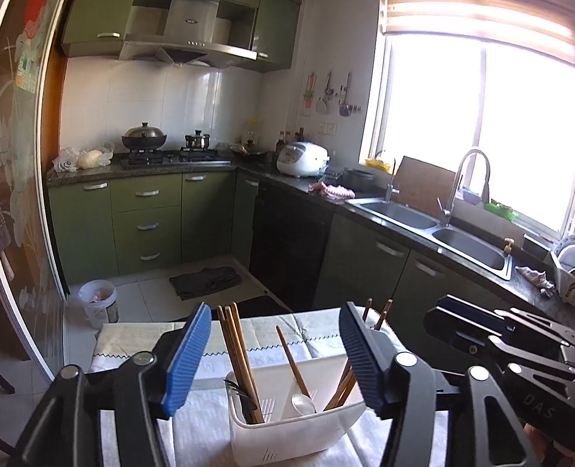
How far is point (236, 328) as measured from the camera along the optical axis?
0.199m

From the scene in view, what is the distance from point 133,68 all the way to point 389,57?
1.856 meters

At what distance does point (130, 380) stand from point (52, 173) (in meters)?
1.761

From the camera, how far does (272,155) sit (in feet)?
6.465

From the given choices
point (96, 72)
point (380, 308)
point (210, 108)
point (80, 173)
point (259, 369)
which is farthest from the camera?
point (210, 108)

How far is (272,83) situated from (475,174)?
1804 millimetres

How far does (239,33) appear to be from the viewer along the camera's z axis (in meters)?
1.667

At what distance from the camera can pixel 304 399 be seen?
0.665ft

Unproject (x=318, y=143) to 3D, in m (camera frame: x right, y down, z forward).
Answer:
(0.237, -0.671, 1.883)

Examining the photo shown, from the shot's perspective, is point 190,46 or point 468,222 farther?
point 190,46

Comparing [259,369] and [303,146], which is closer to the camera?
[259,369]

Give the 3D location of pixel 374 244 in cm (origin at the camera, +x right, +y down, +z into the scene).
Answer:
(35.5, 4.1, 102.9)

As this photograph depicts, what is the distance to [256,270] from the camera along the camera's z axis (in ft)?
5.842

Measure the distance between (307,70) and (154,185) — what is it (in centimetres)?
147.0

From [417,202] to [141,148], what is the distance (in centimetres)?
171.2

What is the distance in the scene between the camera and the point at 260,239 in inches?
65.76

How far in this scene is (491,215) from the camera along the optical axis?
106.2 cm

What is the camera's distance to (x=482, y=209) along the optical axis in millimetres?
1099

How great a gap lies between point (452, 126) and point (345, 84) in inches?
31.31

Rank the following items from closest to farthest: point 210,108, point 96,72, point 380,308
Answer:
point 380,308 < point 96,72 < point 210,108

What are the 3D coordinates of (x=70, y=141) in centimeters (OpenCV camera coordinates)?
(-156.1, -69.4, 134.2)

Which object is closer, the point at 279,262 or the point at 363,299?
the point at 363,299

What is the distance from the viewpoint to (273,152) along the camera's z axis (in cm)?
201.8
